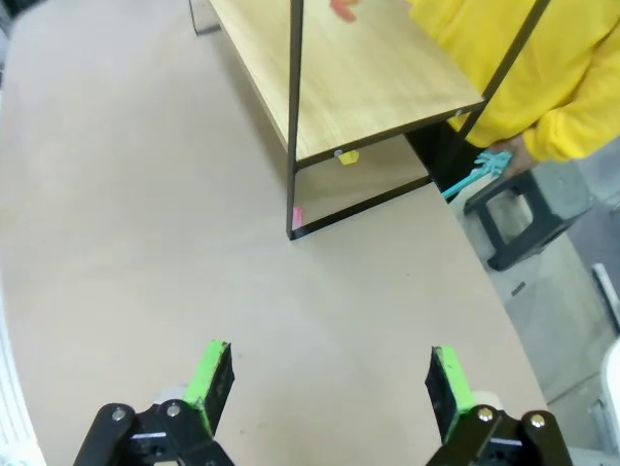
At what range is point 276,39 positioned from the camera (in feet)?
1.05

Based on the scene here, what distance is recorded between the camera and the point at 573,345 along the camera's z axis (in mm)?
986

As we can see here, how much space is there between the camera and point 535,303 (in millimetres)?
1036

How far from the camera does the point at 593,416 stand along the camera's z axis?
3.040ft

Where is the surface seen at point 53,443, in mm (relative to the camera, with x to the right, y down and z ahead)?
(-323, 265, 341)

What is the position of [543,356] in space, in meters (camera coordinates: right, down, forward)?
(0.735, 0.382, 0.978)

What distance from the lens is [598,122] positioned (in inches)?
14.79

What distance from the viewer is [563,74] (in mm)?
374

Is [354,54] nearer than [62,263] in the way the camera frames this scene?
Yes

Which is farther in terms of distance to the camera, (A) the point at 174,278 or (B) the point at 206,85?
(B) the point at 206,85

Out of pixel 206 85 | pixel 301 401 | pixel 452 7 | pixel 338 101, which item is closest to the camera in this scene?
pixel 338 101

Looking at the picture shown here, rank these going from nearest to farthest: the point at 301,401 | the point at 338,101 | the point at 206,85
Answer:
the point at 338,101, the point at 301,401, the point at 206,85

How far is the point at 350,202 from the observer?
0.43 meters

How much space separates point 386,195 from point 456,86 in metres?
0.17

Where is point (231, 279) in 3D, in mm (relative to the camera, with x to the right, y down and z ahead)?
(-86, 51, 406)

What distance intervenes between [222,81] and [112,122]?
18.4cm

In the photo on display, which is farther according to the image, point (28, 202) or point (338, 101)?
point (28, 202)

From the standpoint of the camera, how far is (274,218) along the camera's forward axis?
42.9 cm

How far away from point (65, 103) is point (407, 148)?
581 millimetres

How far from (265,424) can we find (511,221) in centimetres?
97.8

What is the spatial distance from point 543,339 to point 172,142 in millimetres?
1154

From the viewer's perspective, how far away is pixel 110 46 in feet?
1.93

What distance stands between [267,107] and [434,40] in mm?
170
